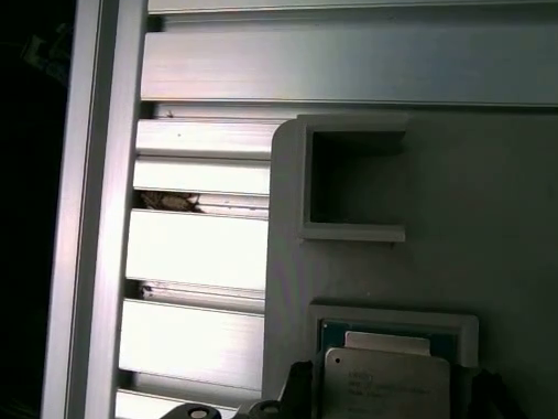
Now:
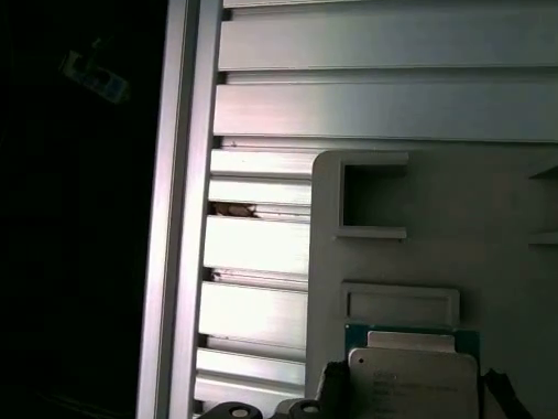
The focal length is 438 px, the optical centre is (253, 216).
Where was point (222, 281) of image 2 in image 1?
[153, 298]
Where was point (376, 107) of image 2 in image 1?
[361, 61]
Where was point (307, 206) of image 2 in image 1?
[265, 197]
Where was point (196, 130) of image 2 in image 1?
[118, 94]
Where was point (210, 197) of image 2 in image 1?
[136, 185]
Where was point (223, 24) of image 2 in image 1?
out of view
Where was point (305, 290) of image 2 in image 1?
[261, 311]
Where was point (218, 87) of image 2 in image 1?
[148, 36]
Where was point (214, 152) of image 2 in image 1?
[141, 124]
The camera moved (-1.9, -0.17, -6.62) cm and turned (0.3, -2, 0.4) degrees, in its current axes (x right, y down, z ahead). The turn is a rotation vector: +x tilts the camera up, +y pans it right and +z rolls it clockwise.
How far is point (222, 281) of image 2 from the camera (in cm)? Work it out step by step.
In image 1: (153, 298)
Lens distortion: small
Without the rotation = (153, 298) rotated by (-0.3, 2, -0.4) degrees = (169, 300)
Shift in x = 169 - 222 = -53 px
Pixels from centre = 169 - 253 = -84 px
Depth = (focal length × move right - pixels from centre × move ahead) / shift = (438 × (-1.9) - (-84) × (-6.62)) / (-53) = (-832.2 - 556.08) / (-53) = -1388.28 / (-53) = 26.2 cm
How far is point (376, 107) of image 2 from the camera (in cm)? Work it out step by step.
In image 1: (361, 61)
Lens distortion: small
Without the rotation = (361, 61) rotated by (-0.3, 2, -0.4) degrees = (376, 61)
Shift in y = 61 - 107 = -46 px
Pixels from centre = 61 - 216 = -155 px
Depth = (focal length × move down - pixels from centre × move ahead) / shift = (438 × (-0.17) - (-155) × (-6.62)) / (-46) = (-74.46 - 1026.1) / (-46) = -1100.56 / (-46) = 23.9 cm
